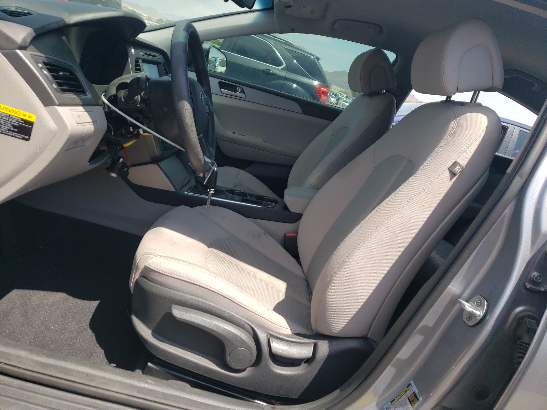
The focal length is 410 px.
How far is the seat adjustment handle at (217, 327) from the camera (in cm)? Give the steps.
Opposite edges: (172, 304), (245, 368)
Real span: about 23.3 cm
Span in the image = sqrt((245 - 172)^2 + (368 - 304)^2) = 97 px
Depth = focal length * real span / span in the image = 410 * 23.3 / 97 = 98.5 cm
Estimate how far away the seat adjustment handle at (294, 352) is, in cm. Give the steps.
Opposite edges: (270, 348), (312, 354)
Real span: about 10.3 cm
Span in the image = sqrt((312 - 270)^2 + (354 - 348)^2) = 42 px
Depth = focal length * real span / span in the image = 410 * 10.3 / 42 = 100.5 cm
